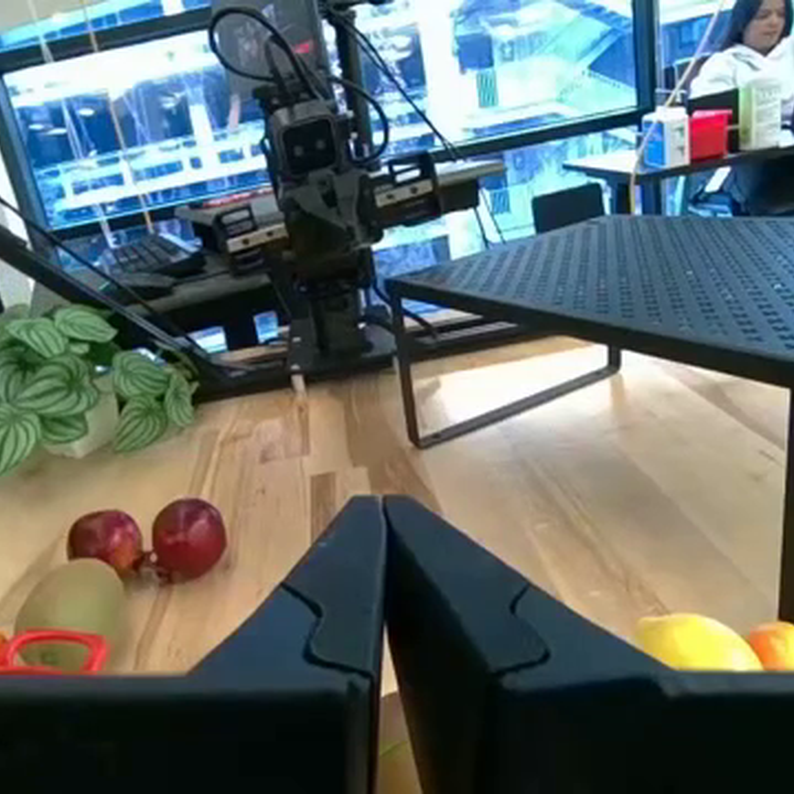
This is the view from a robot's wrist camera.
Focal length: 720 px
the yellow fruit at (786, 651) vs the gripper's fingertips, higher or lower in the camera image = lower
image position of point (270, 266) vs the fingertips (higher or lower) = higher
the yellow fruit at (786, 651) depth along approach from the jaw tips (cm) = 13
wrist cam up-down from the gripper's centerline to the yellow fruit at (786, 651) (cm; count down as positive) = 13
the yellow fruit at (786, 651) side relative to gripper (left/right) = right
